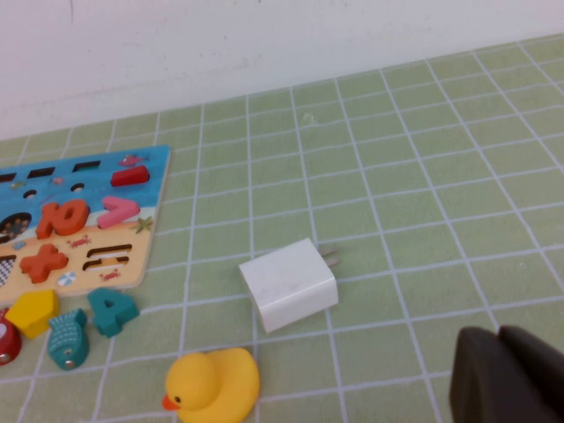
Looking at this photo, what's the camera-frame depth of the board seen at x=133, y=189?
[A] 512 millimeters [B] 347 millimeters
[A]
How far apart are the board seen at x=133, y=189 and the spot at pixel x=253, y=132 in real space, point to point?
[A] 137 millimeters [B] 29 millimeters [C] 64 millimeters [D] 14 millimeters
[A]
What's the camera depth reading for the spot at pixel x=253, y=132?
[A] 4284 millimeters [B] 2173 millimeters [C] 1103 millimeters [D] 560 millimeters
[D]
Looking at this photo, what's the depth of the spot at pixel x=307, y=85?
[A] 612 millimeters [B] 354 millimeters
[A]
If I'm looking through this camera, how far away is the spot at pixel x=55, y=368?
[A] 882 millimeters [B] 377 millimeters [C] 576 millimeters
[B]
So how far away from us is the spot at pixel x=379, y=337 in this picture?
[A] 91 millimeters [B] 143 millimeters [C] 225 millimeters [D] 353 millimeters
[D]
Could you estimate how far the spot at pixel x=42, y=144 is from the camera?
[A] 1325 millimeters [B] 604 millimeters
[B]
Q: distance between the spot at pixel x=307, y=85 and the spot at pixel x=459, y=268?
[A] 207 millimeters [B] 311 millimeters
[B]
